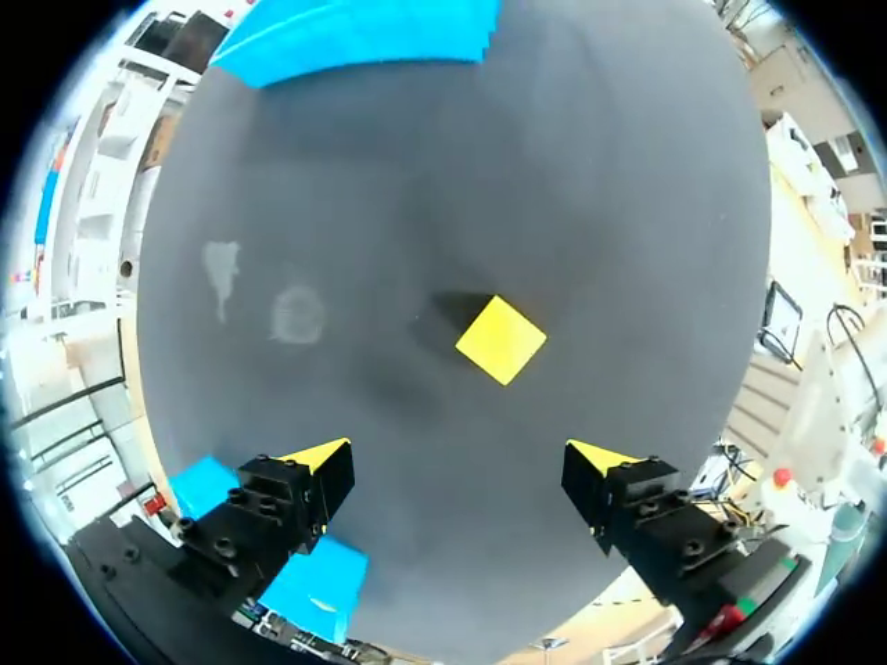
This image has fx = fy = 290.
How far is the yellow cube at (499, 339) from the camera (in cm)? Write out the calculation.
True span ~ 3.1 cm
Endpoints: (475, 320), (527, 362)
Span in the image = sqrt((527 - 475)**2 + (362 - 320)**2) = 67 px
Distance from the camera = focal length * true span / span in the image = 290 * 3.1 / 67 = 13.4 cm
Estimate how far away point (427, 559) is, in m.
0.20
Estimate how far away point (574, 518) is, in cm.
17.2
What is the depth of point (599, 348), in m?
0.15
